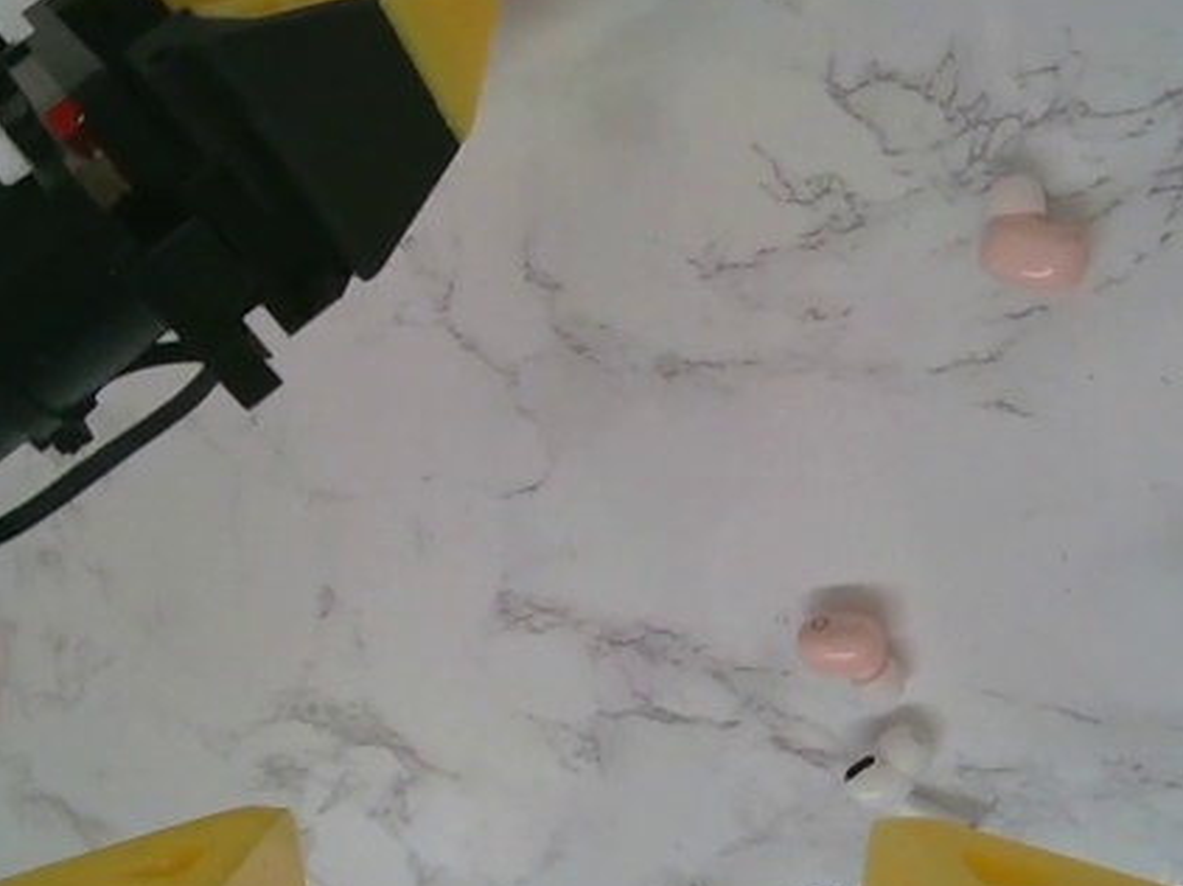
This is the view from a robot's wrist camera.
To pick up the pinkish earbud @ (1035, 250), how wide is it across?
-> 0.8 inches.
